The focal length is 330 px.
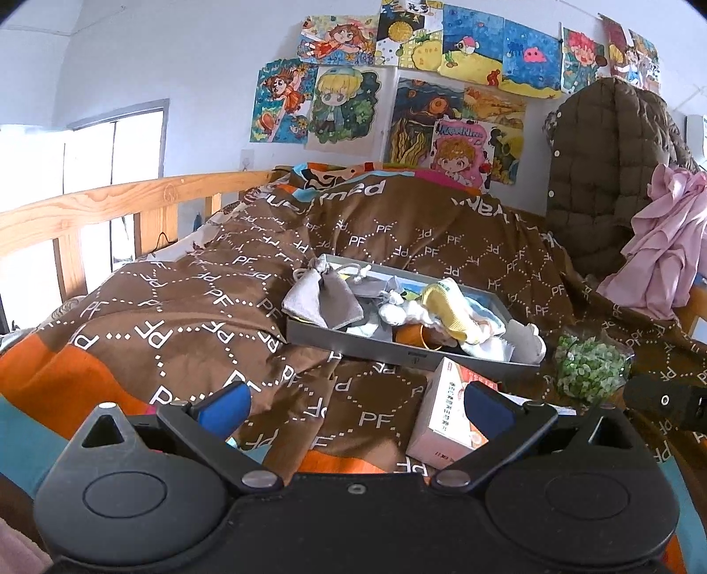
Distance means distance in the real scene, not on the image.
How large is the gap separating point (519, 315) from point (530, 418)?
0.549 m

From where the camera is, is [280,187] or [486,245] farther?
[280,187]

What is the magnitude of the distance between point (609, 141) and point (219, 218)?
1.102m

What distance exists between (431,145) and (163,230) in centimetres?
98.9

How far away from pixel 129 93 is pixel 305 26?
100.6 centimetres

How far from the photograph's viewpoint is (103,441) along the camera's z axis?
0.068 m

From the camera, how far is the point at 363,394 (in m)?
0.359

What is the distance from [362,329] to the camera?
0.421m

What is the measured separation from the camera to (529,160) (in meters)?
1.100

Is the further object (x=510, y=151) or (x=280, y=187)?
(x=510, y=151)

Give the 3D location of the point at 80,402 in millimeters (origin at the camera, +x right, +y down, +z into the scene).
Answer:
(-214, 75, 180)

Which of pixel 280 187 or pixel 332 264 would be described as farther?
pixel 280 187

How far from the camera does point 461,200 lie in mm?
815

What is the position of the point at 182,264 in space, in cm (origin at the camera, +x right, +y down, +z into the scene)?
(-27.2, -6.3, 46.1)

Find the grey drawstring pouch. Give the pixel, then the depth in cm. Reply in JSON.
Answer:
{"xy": [322, 300], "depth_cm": 45.2}

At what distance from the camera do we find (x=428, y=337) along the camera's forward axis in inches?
16.80

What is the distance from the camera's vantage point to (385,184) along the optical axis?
0.833 metres

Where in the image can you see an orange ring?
[420,337]

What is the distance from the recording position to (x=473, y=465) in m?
0.064
